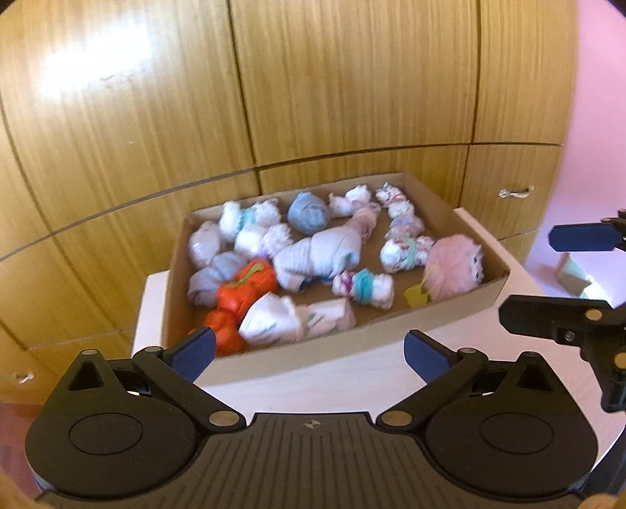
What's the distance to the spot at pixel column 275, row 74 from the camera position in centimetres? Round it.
About 28cm.
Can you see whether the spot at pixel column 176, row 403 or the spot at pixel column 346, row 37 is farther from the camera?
Farther: the spot at pixel column 346, row 37
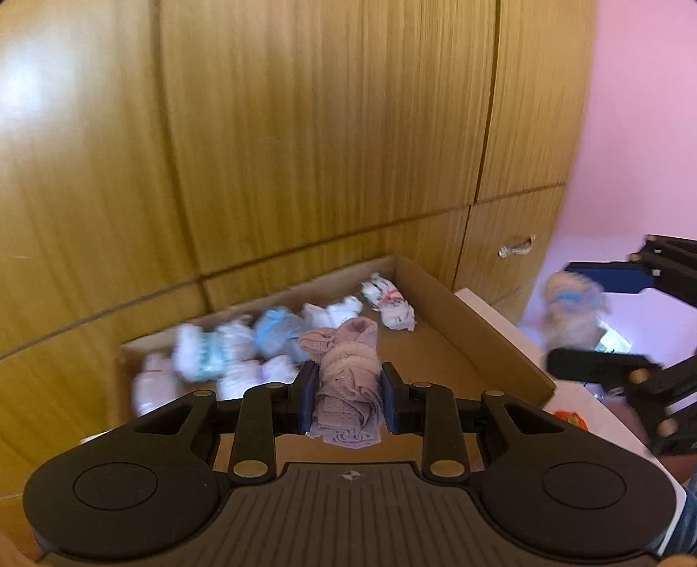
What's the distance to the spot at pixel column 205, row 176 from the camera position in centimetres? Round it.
About 22cm.
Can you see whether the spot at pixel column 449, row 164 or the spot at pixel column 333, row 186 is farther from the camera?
Farther: the spot at pixel column 449, row 164
